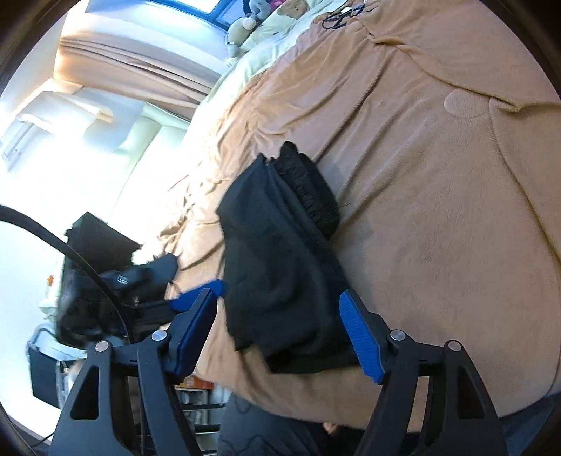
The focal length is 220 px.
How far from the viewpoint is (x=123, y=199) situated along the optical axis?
1.098 m

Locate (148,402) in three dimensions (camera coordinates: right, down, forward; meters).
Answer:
(-0.040, 0.049, 0.046)

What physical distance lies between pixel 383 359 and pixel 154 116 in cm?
199.5

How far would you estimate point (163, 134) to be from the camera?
4.537 feet

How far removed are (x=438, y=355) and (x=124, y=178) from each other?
1.585 m

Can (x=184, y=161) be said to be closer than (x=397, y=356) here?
No

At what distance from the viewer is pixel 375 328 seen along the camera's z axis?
3.30 inches

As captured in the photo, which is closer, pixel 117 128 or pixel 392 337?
pixel 392 337

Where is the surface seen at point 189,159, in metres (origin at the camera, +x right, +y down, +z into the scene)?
(-0.405, -0.388, 0.902)

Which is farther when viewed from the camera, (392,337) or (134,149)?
(134,149)

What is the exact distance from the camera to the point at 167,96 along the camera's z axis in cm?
127.9

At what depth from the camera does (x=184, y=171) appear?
0.878 m

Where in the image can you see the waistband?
(309,189)

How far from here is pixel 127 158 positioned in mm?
1185

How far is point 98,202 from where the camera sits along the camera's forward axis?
0.999 metres

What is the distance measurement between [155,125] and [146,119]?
0.389 ft

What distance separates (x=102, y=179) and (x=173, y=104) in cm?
80.4

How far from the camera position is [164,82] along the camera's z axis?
114.6cm
